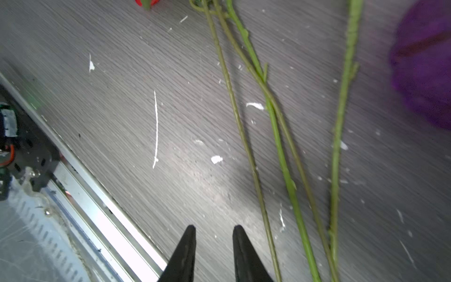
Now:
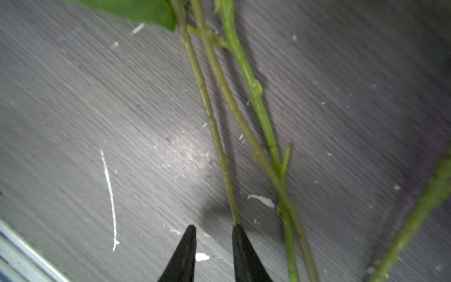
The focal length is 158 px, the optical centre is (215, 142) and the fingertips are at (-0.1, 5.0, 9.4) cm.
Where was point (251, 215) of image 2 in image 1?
[249, 117]
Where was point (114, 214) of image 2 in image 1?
[157, 136]
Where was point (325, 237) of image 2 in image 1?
[299, 124]
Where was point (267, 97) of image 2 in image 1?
[252, 41]
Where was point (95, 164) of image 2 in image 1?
[149, 102]
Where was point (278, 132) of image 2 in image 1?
[260, 60]
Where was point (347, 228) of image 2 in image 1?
[312, 115]
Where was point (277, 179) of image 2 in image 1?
[261, 81]
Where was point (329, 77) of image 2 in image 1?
[283, 26]
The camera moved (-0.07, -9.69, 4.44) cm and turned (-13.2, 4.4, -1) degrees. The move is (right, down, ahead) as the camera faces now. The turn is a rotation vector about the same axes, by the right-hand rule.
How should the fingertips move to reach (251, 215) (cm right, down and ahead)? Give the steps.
In image 1: (249, 117)
Lens distortion: small
Corrected for the turn = (249, 117) rotated by (13.2, -4.4, 1) degrees = (239, 79)
Disparity in y = 79 − 215 = -136 px
Pixels from centre = 79 − 142 = -63 px
Depth = (focal length × move down − pixels from centre × move ahead) / disparity = (158 × (-9.69) − (-63) × 4.44) / (-136) = (-1531.02 − (-279.72)) / (-136) = -1251.3 / (-136) = 9.2 cm
Right of the camera ≈ 2.1 cm
Down from the camera ≈ 4.0 cm
From the fingertips = (right, down, depth) − fingertips = (2.1, 4.0, 9.2) − (-0.1, 5.0, 9.4) = (2.2, -1.0, -0.2) cm
Between the fingers? maybe
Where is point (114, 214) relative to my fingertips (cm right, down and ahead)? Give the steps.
In image 1: (157, 136)
Lens distortion: small
Corrected for the turn = (157, 136) rotated by (13.2, -4.4, 1) degrees = (141, 96)
Disparity in y = 96 − 214 = -118 px
Pixels from centre = 96 − 142 = -46 px
Depth = (focal length × move down − pixels from centre × move ahead) / disparity = (158 × (-9.69) − (-46) × 4.44) / (-118) = (-1531.02 − (-204.24)) / (-118) = -1326.78 / (-118) = 11.2 cm
Right of the camera ≈ -7.1 cm
Down from the camera ≈ 4.9 cm
From the fingertips = (right, down, depth) − fingertips = (-7.1, 4.9, 11.2) − (-0.1, 5.0, 9.4) = (-7.0, -0.1, 1.8) cm
Between the fingers? no
